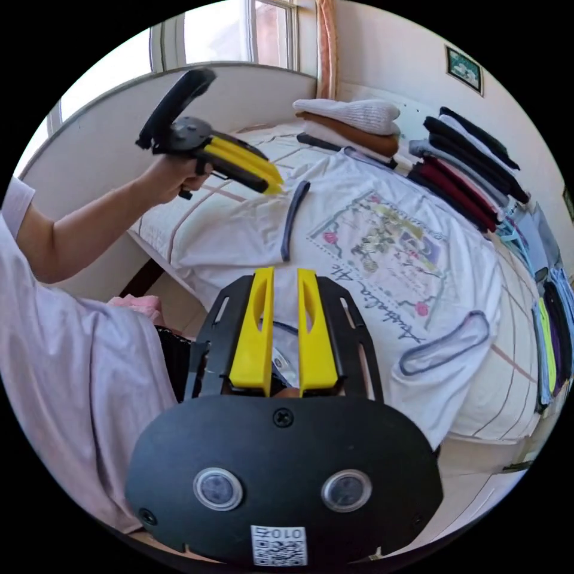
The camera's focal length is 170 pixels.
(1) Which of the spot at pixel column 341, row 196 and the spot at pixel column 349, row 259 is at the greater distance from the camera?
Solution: the spot at pixel column 341, row 196
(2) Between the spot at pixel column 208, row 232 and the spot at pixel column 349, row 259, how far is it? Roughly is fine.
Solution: 0.24 meters
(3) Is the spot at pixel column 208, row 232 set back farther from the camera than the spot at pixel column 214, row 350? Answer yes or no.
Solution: yes
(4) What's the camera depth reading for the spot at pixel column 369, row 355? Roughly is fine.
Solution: 0.07 meters
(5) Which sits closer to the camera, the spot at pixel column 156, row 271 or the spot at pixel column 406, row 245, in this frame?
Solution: the spot at pixel column 406, row 245
